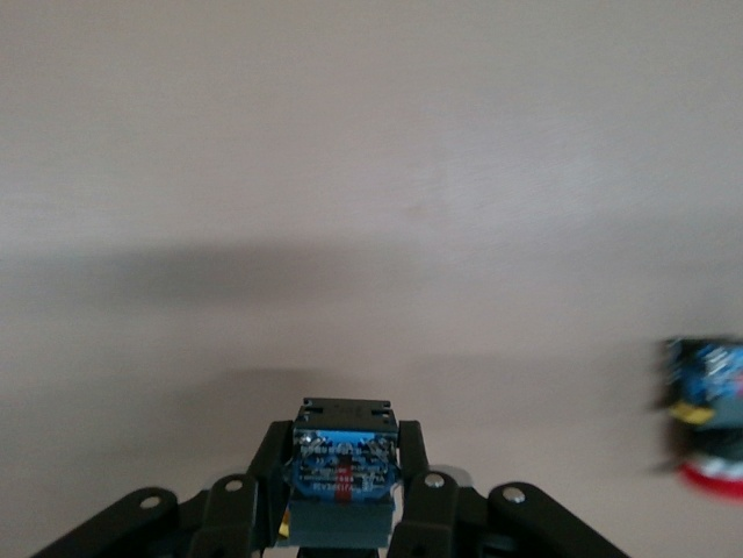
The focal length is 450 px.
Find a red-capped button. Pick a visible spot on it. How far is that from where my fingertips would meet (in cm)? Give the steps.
Where the fingertips would meet: pixel (344, 444), depth: about 16.4 cm
Red-capped button: pixel (708, 419), depth: about 21.4 cm
Forward = object depth - fingertip depth = 21.4 - 16.4 = 5.0 cm
Right of the fingertips: about 17.2 cm
Down from the fingertips: about 0.7 cm
Straight-line distance = sqrt(forward^2 + right^2 + down^2) = sqrt(5.0^2 + 17.2^2 + 0.7^2) = 17.9 cm
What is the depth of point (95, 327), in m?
0.224
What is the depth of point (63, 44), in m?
0.209
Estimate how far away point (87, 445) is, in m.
0.230
